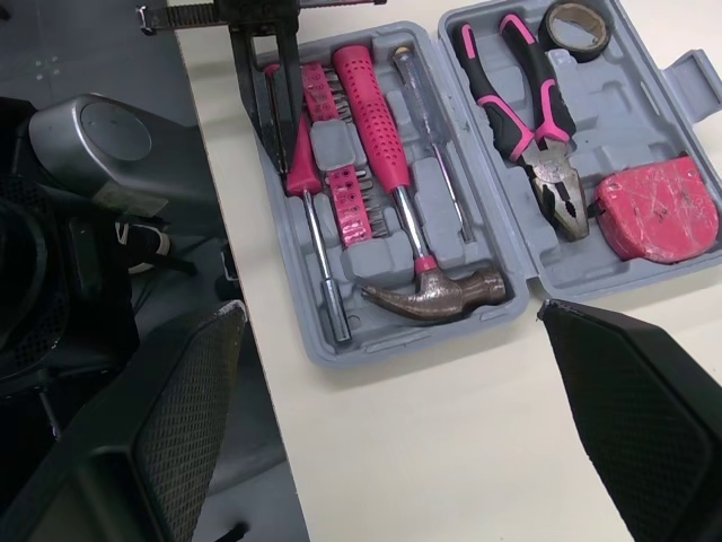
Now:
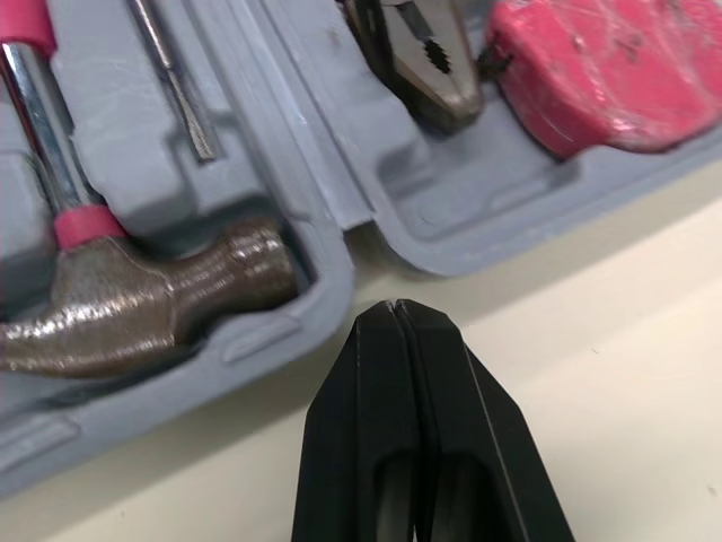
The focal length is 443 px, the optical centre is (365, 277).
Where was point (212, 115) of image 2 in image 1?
[473, 223]
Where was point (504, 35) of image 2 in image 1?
[602, 200]
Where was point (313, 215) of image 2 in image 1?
[515, 271]
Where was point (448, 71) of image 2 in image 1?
[574, 216]
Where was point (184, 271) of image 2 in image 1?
[465, 285]
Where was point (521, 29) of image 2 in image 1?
[610, 201]
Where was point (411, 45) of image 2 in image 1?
[559, 202]
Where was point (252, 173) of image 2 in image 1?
[487, 249]
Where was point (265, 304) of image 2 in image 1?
[494, 302]
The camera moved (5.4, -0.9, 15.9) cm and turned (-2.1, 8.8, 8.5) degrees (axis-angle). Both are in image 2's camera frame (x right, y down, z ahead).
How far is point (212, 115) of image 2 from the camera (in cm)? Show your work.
Same point in image 1: (473, 223)
Lens distortion: small
Without the rotation = (473, 223) rotated by (2.1, -8.8, -8.5) degrees = (394, 198)
Shift in x = 394 − 212 = 182 px
Pixels from centre = 394 − 365 = 29 px
Depth = (focal length × move right − pixels from centre × move ahead) / shift = (443 × 5.4 − 29 × 15.9) / 182 = (2392.2 − 461.1) / 182 = 1931.1 / 182 = 10.6 cm
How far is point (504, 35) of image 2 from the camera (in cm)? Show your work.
Same point in image 1: (602, 200)
Lens distortion: small
Without the rotation = (602, 200) rotated by (2.1, -8.8, -8.5) degrees = (508, 161)
Shift in y = 161 − 35 = 126 px
Pixels from centre = 161 − 277 = -116 px
Depth = (focal length × move down − pixels from centre × move ahead) / shift = (443 × (-0.9) − (-116) × 15.9) / 126 = (-398.7 − (-1844.4)) / 126 = 1445.7 / 126 = 11.5 cm
